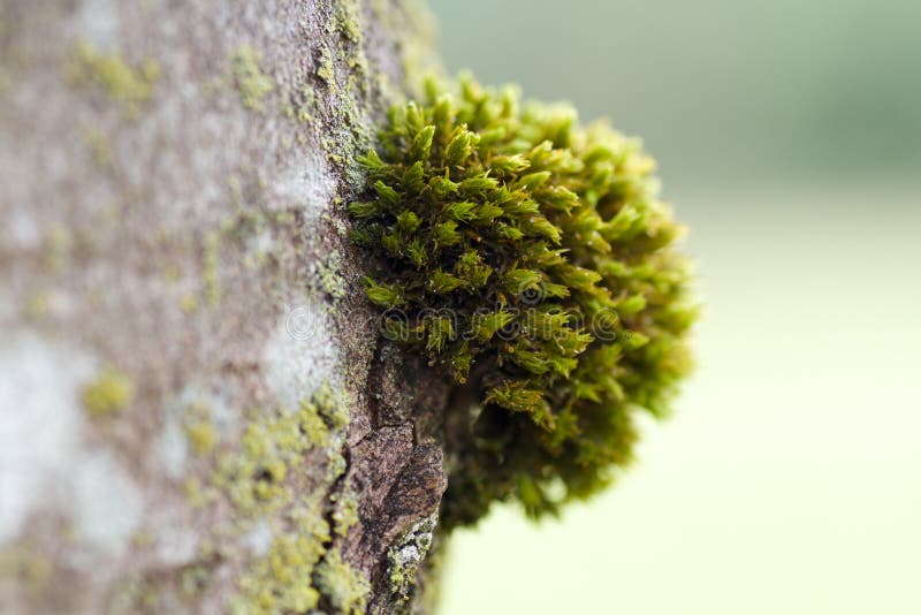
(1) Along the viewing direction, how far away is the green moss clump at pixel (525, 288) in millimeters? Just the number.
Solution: 77
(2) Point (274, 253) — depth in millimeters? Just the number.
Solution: 66
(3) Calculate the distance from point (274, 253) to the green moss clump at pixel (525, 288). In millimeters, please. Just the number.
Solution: 22
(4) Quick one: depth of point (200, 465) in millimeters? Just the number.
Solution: 61
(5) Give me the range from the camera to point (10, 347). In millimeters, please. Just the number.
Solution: 55
